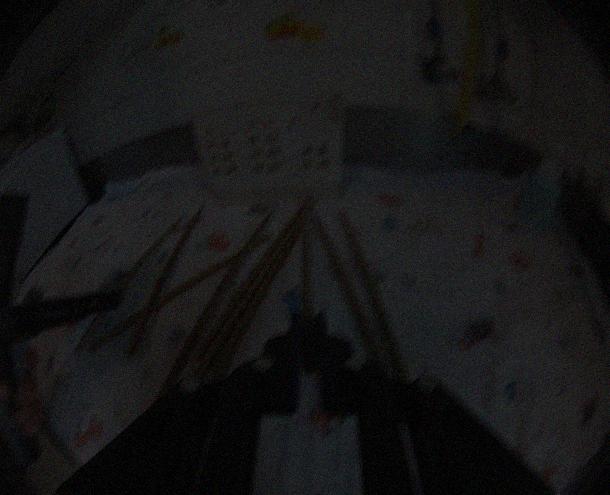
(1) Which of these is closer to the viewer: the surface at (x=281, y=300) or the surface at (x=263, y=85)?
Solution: the surface at (x=281, y=300)
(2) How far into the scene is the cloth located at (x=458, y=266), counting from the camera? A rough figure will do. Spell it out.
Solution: twenty-one centimetres
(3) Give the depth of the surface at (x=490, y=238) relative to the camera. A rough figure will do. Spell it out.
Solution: twenty-three centimetres
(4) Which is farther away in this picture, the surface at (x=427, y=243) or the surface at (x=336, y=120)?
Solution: the surface at (x=336, y=120)
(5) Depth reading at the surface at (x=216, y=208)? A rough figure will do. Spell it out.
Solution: thirty-two centimetres
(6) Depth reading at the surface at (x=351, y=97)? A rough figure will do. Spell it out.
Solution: thirty-five centimetres
